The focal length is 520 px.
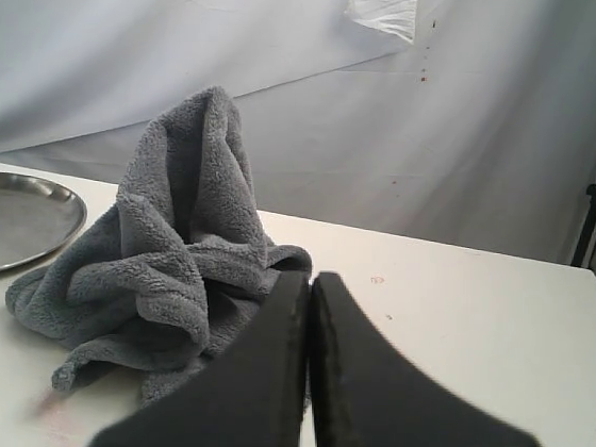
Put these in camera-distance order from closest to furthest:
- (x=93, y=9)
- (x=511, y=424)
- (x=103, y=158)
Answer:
(x=511, y=424)
(x=93, y=9)
(x=103, y=158)

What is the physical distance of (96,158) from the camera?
1.266 metres

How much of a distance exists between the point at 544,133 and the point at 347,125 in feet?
1.518

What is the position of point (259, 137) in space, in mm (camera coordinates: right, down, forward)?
(-92, -204, 1236)

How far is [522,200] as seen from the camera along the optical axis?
1288 millimetres

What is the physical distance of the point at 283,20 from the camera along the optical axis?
1.124m

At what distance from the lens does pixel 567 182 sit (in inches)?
49.91

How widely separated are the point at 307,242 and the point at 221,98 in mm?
242

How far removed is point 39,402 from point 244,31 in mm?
939

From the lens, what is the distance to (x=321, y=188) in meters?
1.280

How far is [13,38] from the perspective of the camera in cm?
115.1

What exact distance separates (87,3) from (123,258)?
2.974ft

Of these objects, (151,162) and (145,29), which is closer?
(151,162)

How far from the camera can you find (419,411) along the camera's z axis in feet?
0.211

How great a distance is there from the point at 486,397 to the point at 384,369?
1.353ft

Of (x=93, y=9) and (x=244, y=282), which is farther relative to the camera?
(x=93, y=9)

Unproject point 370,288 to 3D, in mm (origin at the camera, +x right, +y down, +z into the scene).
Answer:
(79, 71, 574)

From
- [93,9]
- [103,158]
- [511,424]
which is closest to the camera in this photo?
[511,424]

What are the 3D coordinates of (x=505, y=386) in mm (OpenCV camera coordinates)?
(176, 138, 459)

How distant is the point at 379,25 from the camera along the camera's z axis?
1082 mm

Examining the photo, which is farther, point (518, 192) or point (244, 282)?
point (518, 192)

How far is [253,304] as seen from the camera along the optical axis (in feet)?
1.470

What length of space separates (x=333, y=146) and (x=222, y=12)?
1.277 feet
